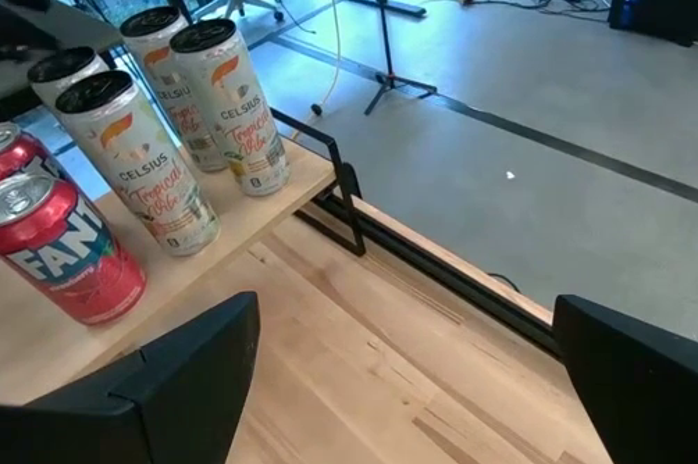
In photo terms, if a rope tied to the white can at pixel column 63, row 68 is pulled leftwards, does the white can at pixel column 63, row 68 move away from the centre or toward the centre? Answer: away from the centre
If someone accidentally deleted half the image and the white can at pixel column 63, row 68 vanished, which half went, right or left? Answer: left
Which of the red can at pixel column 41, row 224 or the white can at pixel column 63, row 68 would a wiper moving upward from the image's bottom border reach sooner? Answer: the red can
